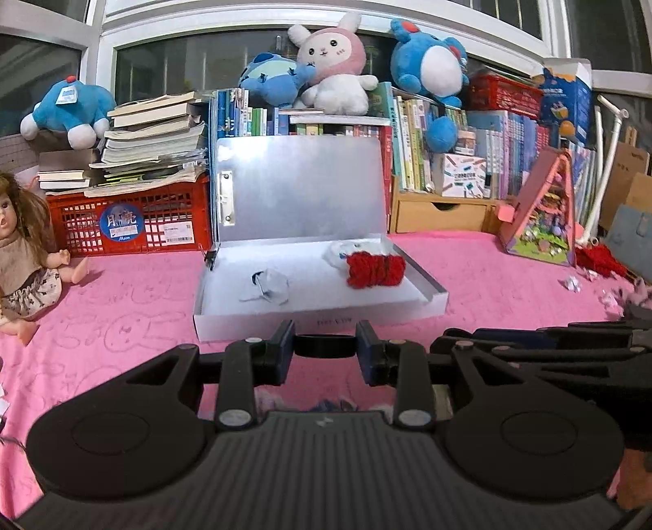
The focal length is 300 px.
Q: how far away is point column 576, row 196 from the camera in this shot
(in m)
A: 0.640 meters
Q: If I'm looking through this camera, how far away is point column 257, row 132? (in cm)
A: 53.1 centimeters
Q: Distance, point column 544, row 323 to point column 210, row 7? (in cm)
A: 95.8 centimeters
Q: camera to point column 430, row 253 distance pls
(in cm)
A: 55.7 centimeters
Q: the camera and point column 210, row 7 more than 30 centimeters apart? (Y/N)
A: Y
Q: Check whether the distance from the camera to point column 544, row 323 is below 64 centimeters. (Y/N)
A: Y
